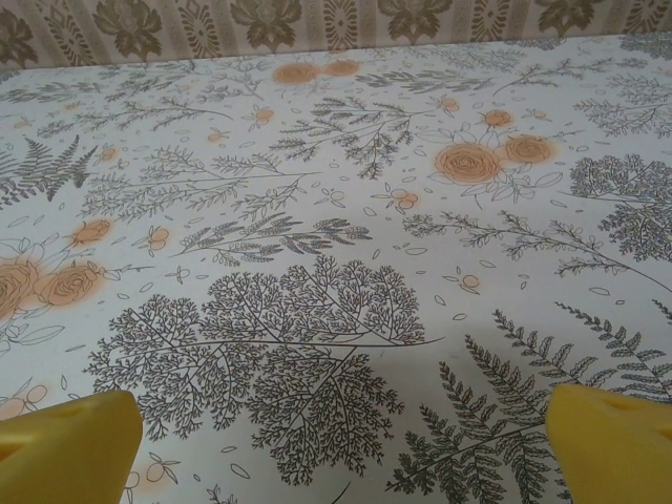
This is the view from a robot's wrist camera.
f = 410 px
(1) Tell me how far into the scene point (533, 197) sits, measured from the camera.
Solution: 23.4 cm
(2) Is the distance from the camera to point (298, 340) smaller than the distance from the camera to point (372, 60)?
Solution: yes
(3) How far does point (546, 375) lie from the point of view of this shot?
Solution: 16.8 cm
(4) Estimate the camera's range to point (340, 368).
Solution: 17.8 cm
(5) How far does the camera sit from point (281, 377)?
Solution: 17.7 cm
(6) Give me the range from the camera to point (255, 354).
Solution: 18.5 cm
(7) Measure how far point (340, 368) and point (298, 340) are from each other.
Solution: 2.4 cm
